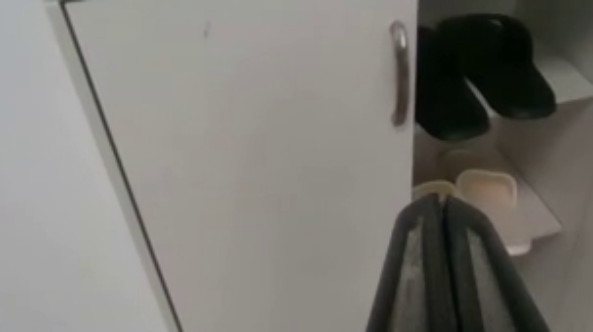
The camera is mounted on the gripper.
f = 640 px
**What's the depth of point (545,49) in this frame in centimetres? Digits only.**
81.1

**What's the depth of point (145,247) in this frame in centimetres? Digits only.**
56.7

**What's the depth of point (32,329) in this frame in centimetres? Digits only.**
101.5

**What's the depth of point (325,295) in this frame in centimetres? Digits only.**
68.6

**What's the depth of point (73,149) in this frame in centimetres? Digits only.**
85.7

